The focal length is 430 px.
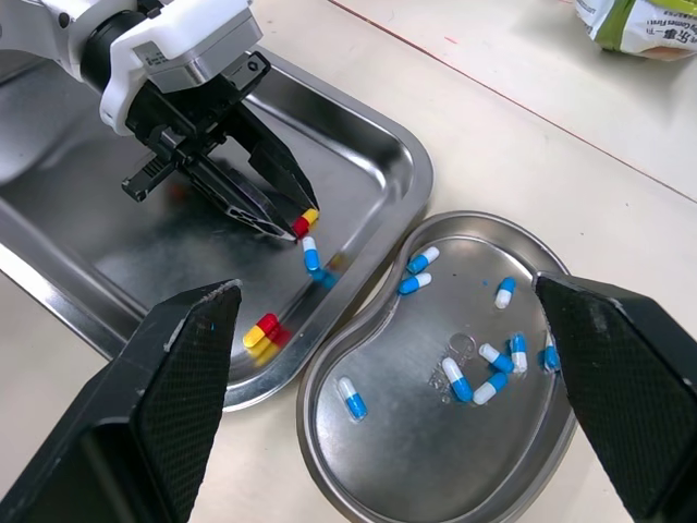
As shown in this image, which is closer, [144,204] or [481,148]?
[144,204]

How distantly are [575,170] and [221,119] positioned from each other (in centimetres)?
24.2

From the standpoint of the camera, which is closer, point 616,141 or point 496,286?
point 496,286

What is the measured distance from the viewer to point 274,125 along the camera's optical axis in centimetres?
29.5

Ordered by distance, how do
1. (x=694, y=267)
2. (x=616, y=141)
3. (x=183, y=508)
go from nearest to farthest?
1. (x=183, y=508)
2. (x=694, y=267)
3. (x=616, y=141)

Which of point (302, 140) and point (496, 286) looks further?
point (302, 140)

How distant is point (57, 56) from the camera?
21.2 cm

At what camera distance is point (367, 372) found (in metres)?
0.213

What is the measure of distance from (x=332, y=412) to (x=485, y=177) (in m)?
0.185

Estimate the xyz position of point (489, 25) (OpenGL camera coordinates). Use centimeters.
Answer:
(12.7, 21.2, -37.7)

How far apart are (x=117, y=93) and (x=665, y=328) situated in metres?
0.228

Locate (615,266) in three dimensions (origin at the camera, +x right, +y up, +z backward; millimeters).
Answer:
(167, -3, -263)

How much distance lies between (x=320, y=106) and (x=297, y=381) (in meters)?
0.182

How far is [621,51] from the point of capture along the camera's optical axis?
0.344 metres

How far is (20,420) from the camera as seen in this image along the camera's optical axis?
0.187 meters

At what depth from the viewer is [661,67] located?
0.375 meters

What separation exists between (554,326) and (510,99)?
28.8 centimetres

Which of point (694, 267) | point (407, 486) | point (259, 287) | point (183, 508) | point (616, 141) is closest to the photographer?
point (183, 508)

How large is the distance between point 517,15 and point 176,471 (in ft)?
1.493

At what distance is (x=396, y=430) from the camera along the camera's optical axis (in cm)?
20.2

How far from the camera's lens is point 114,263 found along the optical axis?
23.1 centimetres

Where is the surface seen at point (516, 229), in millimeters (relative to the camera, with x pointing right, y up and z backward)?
(97, 19, -245)

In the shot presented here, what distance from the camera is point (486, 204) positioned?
0.904ft
